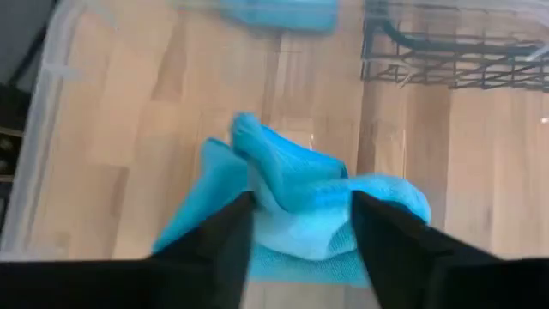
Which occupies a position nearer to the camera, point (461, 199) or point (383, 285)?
point (383, 285)

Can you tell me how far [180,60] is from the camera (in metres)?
0.286

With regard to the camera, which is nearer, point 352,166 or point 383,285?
point 383,285

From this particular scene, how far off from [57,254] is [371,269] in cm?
29.9

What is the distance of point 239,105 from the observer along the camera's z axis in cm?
27.7

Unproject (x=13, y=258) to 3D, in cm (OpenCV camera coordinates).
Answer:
(-25.1, 9.8, 25.9)

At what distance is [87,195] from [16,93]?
11.7 cm

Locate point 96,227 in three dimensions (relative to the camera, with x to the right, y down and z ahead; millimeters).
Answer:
(-174, 70, 261)

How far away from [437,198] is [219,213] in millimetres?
245

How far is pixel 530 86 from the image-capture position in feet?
0.894

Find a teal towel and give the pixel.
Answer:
[292,193]

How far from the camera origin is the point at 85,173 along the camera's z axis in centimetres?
26.9

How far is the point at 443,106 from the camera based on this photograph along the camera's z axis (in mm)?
272

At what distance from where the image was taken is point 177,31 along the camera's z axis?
0.290m

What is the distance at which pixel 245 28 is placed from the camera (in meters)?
0.287

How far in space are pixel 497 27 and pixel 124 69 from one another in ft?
1.268

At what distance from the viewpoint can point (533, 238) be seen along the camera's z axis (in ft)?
0.836
